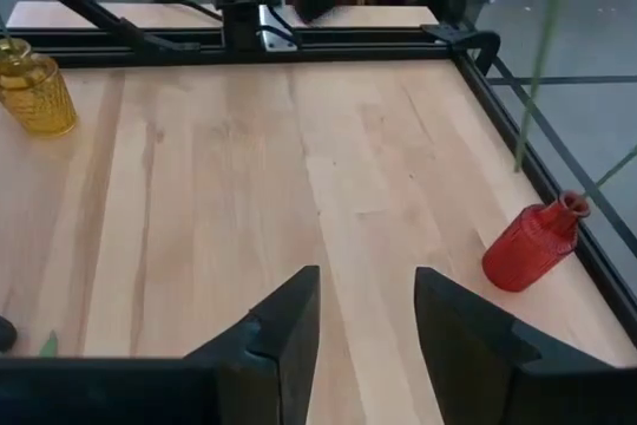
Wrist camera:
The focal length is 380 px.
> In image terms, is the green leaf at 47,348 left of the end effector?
yes
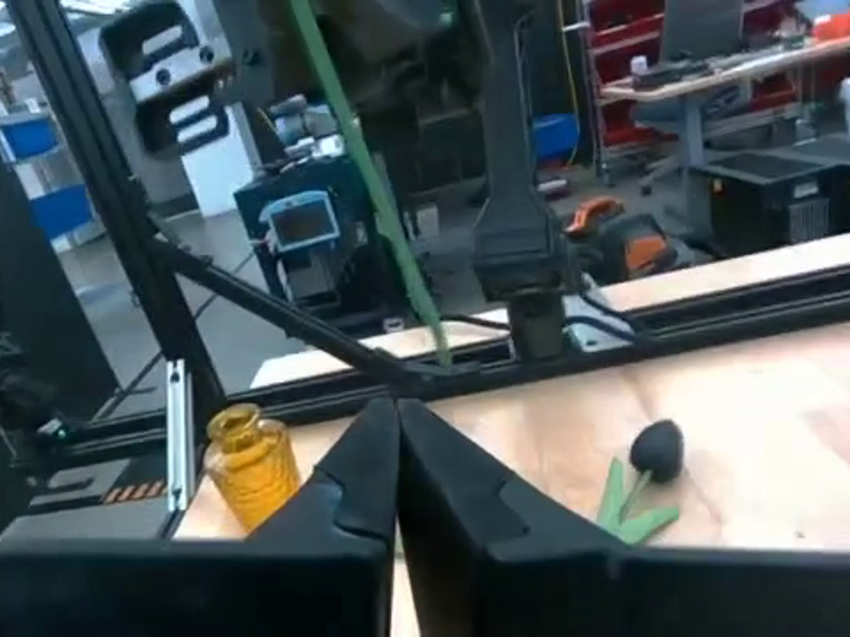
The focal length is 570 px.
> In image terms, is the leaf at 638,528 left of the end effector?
no
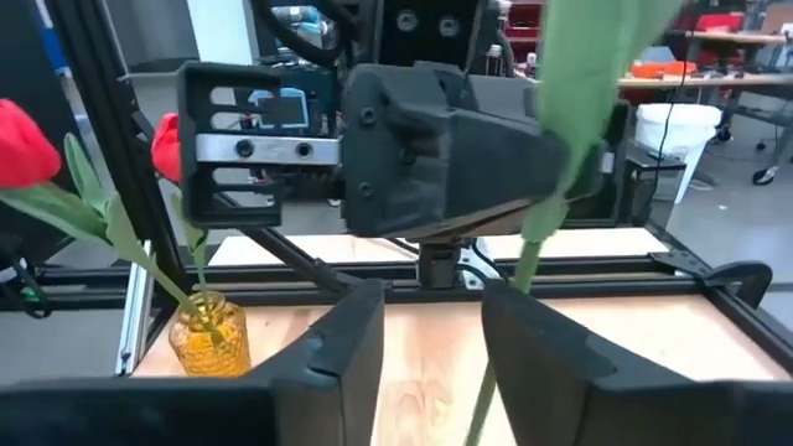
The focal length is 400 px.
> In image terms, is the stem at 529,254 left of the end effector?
no
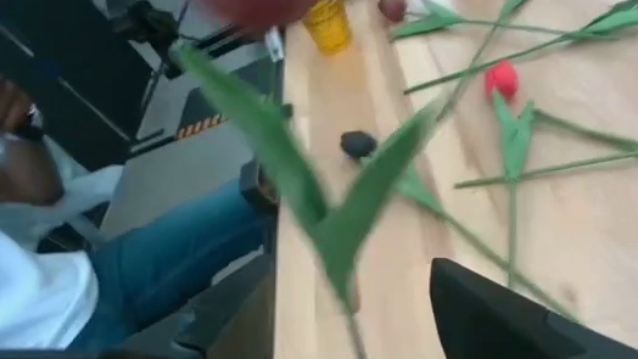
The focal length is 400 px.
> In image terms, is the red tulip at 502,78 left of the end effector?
no
